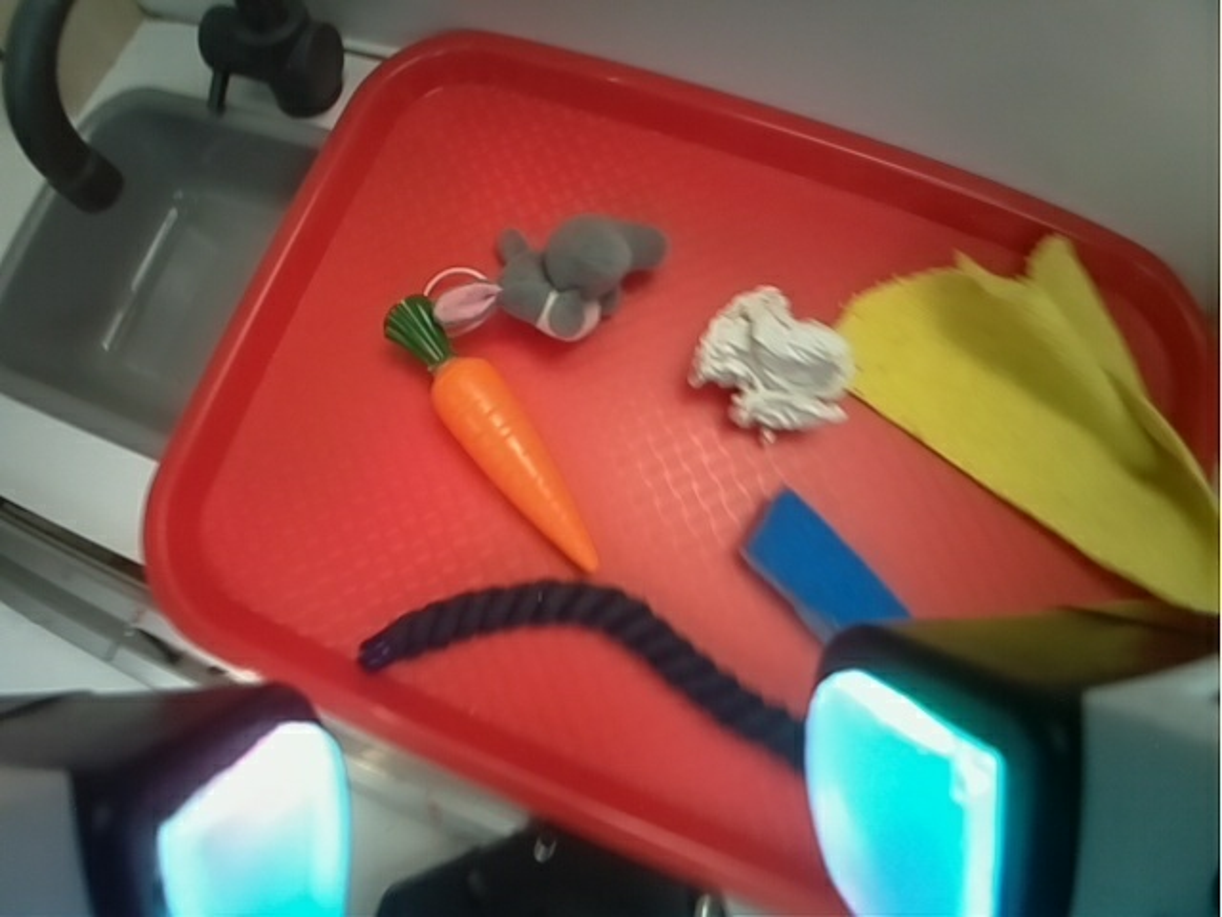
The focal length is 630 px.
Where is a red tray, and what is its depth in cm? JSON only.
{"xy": [316, 507], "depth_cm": 22.6}
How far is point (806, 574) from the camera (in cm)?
20.9
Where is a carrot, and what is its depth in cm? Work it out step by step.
Position in the image: (478, 405)
Edges: (469, 454), (526, 415)
Size in the image = √((526 - 469)² + (454 - 415)²) = 69 px
True size ≈ 2.4 cm
Distance from the camera = focal length · true size / size in the image = 630 · 2.4 / 69 = 21.9 cm
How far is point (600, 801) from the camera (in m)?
0.196
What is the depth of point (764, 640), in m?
0.211
